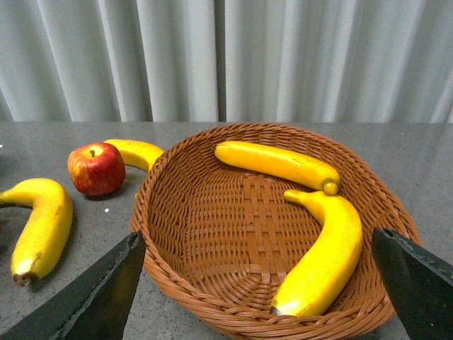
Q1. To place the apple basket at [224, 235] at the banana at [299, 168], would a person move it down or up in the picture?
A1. up

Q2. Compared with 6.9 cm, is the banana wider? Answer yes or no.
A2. no

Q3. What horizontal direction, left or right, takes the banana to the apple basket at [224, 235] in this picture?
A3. left

